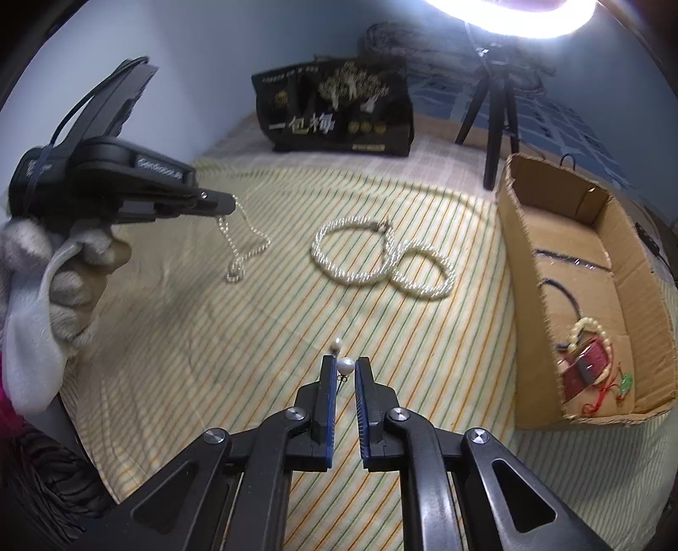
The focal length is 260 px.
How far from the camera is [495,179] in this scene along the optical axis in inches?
11.04

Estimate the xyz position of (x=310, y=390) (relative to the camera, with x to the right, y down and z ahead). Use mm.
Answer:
(-12, 37, 95)

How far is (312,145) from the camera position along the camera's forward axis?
0.35m

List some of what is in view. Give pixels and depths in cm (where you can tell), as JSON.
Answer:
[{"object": "open cardboard box", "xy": [521, 296], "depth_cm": 16.6}, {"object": "loose pearl stud", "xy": [337, 344], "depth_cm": 18.7}, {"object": "striped cloth", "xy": [190, 339], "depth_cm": 21.3}, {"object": "thick twisted pearl necklace", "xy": [381, 258]}, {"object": "bead bracelet", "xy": [587, 328]}]

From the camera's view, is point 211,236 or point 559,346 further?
point 211,236

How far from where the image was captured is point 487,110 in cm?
49.0

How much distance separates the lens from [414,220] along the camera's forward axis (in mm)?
249

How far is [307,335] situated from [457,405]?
12.3cm

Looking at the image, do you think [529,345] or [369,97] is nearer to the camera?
[529,345]

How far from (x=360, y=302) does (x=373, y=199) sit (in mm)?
130

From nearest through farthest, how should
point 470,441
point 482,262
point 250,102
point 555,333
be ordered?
point 470,441 < point 555,333 < point 482,262 < point 250,102

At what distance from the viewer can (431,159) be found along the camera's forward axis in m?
0.32

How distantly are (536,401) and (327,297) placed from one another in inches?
6.90

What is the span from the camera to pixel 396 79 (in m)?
0.24

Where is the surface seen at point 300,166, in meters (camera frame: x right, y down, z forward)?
(-0.059, -0.183, 0.340)

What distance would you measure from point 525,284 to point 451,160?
245 millimetres

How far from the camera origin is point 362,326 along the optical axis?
0.20 metres

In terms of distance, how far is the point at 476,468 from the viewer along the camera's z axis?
0.05 meters
